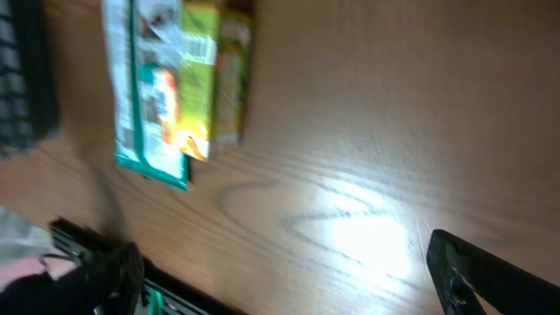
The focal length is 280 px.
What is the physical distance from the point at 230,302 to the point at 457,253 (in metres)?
0.369

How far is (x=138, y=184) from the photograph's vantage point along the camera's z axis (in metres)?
0.423

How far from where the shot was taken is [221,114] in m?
0.264

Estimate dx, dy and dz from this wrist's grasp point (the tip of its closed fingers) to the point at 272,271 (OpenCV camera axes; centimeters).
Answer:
(-0.5, 10.1, 23.7)

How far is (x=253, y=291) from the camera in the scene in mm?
357

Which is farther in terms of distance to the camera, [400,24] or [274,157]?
[274,157]

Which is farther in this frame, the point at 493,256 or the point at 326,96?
the point at 326,96

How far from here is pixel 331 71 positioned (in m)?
0.242

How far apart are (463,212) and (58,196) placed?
695 millimetres

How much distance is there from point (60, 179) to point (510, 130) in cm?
68.7

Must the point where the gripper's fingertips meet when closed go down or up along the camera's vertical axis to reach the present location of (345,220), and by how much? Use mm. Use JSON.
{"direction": "down", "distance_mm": 27}

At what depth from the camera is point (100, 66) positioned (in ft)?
1.305

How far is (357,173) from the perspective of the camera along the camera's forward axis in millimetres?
253

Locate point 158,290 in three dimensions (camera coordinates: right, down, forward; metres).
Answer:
(-0.183, 0.207, 0.436)

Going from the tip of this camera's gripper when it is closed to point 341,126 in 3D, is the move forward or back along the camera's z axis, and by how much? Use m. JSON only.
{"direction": "forward", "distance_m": 0.154}

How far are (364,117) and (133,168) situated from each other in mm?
321

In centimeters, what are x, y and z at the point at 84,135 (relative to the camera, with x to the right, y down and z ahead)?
(-31.8, -3.5, 46.5)

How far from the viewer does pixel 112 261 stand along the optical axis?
0.080 m

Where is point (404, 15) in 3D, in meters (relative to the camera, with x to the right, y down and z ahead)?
(0.093, -0.103, 0.205)

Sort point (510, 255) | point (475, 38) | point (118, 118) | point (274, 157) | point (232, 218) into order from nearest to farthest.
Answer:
point (475, 38), point (510, 255), point (274, 157), point (232, 218), point (118, 118)

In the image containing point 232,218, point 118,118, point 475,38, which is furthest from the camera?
point 118,118

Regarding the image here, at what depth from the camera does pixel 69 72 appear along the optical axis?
0.440 m

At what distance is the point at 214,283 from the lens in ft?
1.284

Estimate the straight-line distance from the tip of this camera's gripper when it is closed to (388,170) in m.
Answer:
0.173

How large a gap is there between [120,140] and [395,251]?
1.215ft

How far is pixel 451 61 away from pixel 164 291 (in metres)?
0.462

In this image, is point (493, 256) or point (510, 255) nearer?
point (493, 256)
